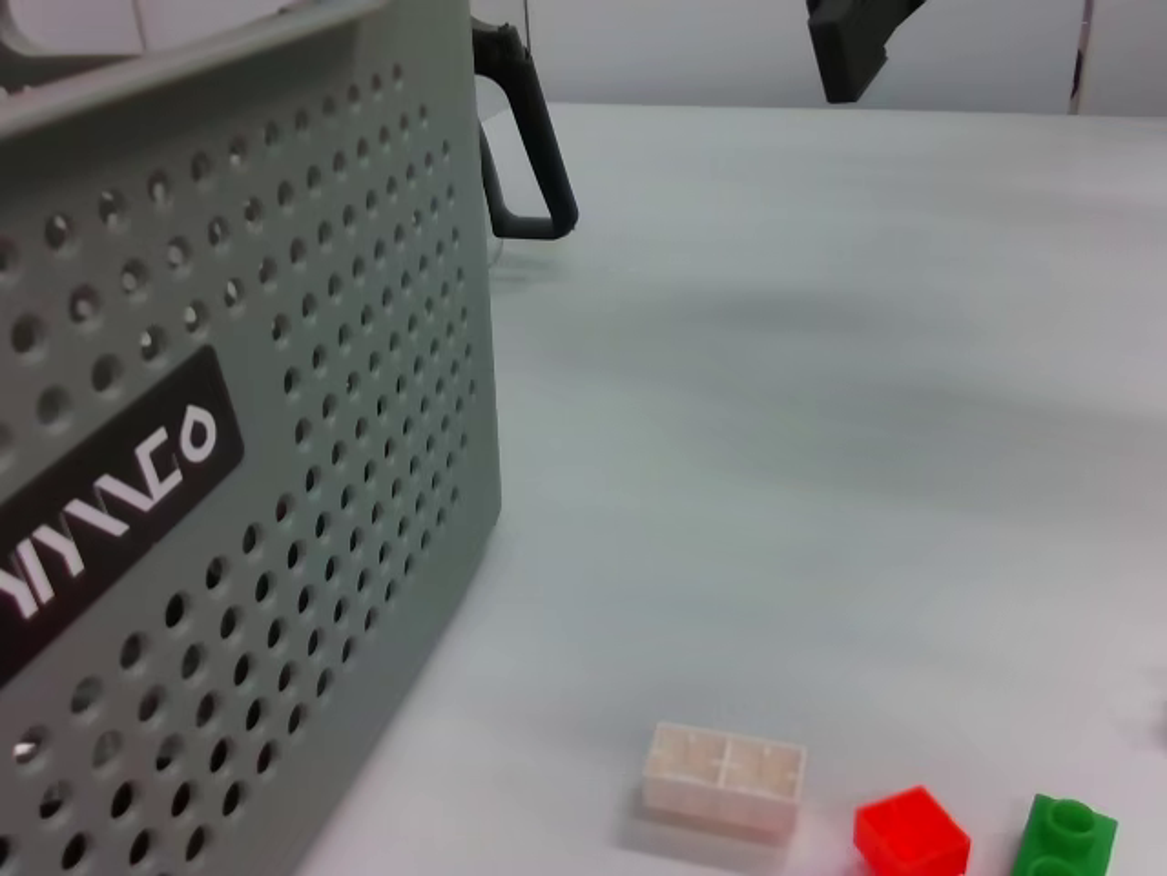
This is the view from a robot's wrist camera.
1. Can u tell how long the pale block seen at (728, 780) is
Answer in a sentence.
I'd say 3.2 cm.
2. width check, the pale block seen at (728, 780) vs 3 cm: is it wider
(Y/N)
N
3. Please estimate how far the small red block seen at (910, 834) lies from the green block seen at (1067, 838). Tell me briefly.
approx 2.9 cm
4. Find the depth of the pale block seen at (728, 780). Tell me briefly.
22.9 cm from the camera.
